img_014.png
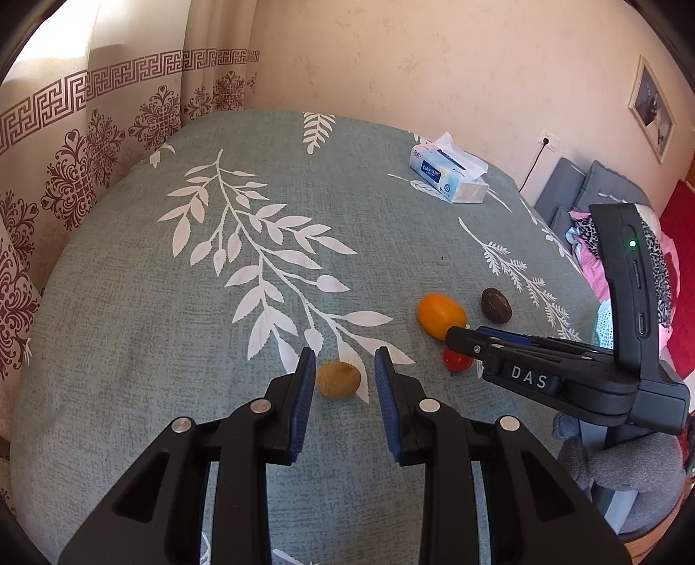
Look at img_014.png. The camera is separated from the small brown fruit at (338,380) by 0.161 metres.
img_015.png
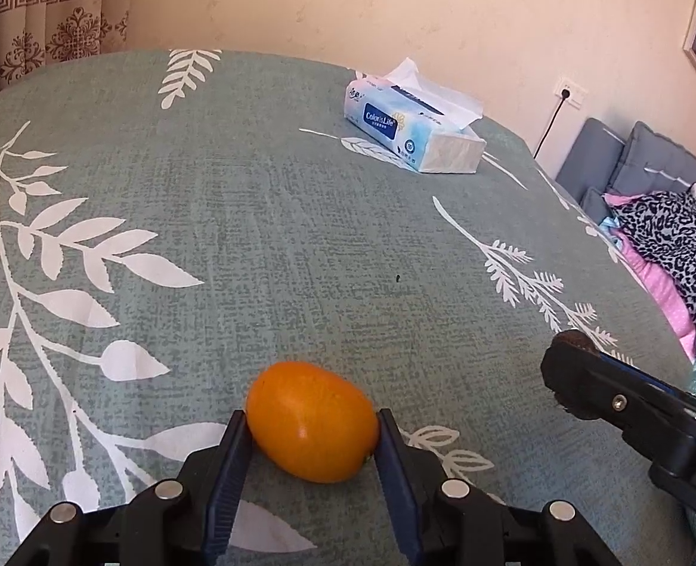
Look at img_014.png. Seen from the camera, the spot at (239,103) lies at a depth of 0.610 metres.
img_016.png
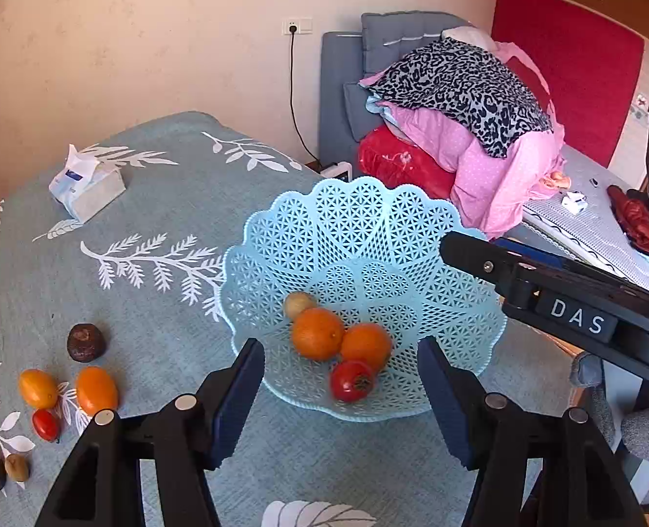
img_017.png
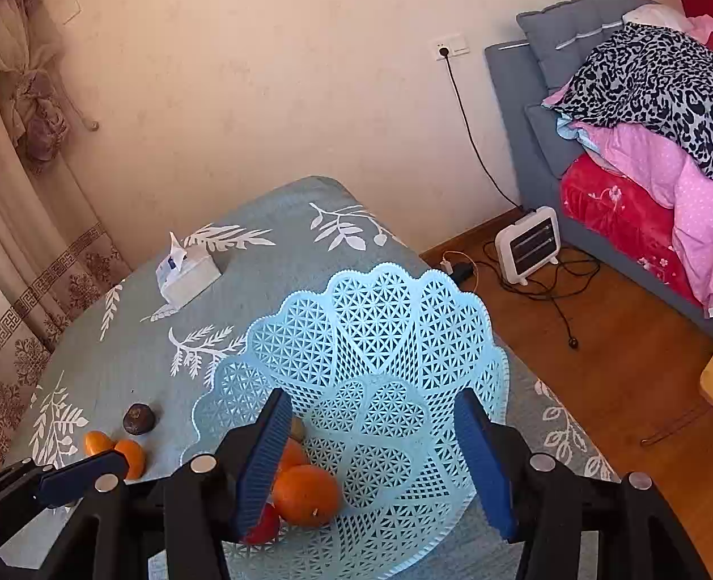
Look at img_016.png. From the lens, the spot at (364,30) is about 1.182 metres away.
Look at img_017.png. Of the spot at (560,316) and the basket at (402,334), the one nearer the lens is the basket at (402,334).
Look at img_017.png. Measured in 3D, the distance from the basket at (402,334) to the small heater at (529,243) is 1.214 metres.
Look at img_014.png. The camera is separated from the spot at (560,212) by 1.172 metres.
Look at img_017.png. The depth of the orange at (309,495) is 0.166 metres.
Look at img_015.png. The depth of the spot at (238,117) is 0.297 metres.
